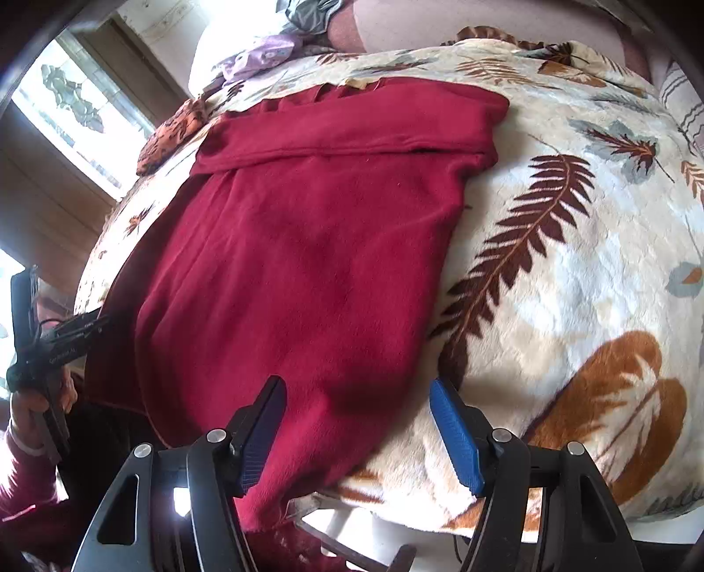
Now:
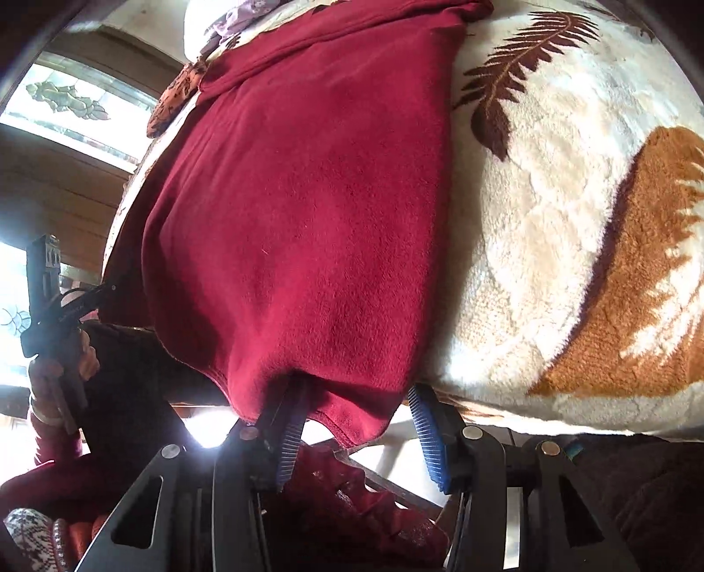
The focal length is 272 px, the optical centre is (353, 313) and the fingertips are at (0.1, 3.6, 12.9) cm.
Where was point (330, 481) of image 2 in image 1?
[292, 548]
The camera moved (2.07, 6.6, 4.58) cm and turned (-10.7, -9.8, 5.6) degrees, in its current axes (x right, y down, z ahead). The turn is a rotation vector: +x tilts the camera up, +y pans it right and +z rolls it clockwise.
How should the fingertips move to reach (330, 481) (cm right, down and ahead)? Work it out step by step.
Same point in image 1: (292, 548)
Lens distortion: too large to triangulate
Depth ~ 24.5 cm
Right of the camera ~ -2.5 cm
Down from the camera ~ 17.6 cm
From the fingertips = (right, down, depth) - fingertips = (-2.5, 17.6, 24.5) - (0.1, 3.6, 12.9) = (-2.6, 14.0, 11.6) cm
Between the fingers? no
